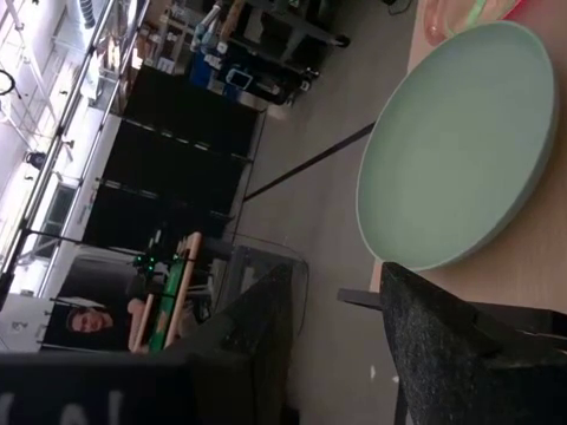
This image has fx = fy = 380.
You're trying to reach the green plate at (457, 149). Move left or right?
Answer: Right.
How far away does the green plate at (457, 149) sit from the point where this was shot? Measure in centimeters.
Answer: Approx. 30.4 centimetres.
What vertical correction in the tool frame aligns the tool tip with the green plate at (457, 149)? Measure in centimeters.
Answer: 0.2 centimetres up.
